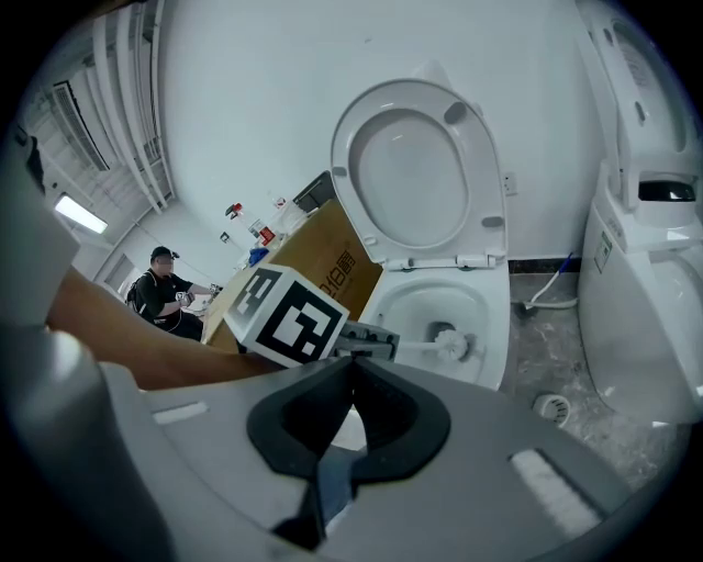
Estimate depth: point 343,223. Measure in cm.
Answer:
65.8 cm
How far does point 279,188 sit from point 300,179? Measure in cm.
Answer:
21.0 cm
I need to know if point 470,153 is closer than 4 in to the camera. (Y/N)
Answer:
N
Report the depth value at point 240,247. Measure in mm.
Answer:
2217 mm
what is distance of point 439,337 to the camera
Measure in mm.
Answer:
367 mm
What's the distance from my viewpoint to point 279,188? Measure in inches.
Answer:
34.9 in
